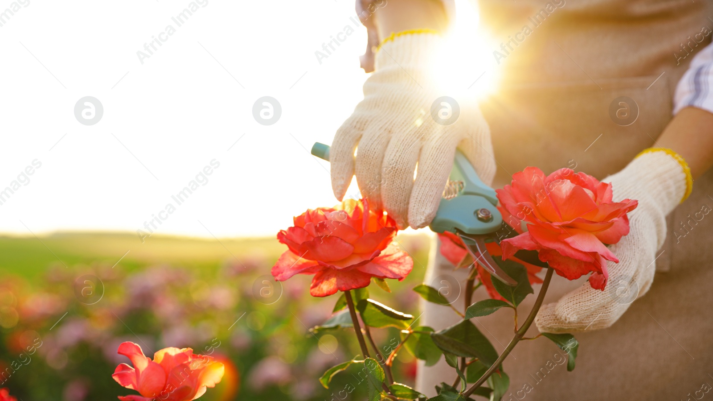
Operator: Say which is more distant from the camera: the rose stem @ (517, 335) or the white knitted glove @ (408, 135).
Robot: It would be the white knitted glove.
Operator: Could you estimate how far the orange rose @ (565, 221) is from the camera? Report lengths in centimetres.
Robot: Depth: 37.1 centimetres.
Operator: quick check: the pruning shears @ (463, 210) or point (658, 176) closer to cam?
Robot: The pruning shears @ (463, 210) is nearer.
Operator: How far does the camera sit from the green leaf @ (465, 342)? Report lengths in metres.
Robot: Roughly 0.436 metres from the viewpoint.
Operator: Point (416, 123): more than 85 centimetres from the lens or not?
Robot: No
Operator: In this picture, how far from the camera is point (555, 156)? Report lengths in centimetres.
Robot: Roughly 67.3 centimetres from the viewpoint.
